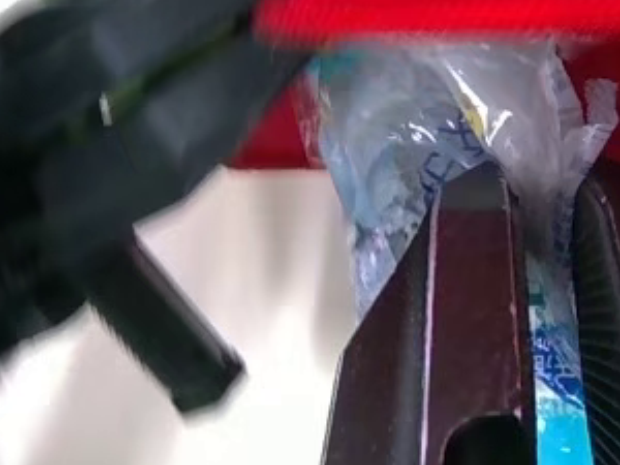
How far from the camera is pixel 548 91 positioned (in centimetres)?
8.2

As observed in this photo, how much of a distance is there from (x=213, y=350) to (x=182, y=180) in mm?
55

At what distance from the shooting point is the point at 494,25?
68mm

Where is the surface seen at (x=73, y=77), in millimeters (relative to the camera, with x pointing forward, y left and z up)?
(105, 29, 19)

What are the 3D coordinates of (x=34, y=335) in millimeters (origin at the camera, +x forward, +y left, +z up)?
(134, 41, -15)

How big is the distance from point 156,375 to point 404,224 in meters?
0.069

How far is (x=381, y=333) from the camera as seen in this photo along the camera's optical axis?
0.220 ft

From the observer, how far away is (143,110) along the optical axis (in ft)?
0.343

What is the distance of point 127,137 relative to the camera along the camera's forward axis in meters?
0.107

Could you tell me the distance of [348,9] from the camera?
76 mm

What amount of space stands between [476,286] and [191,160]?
0.049m

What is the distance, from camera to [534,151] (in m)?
0.082

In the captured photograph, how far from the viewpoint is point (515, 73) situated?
84mm

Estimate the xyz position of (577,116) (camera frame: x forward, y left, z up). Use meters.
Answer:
(0.081, -0.028, 0.012)

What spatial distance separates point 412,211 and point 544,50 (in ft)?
0.090

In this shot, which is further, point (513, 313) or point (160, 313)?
point (160, 313)

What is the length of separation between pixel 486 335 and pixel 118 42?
0.061 meters

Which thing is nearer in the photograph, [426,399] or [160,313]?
[426,399]

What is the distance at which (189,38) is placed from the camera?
0.317 feet
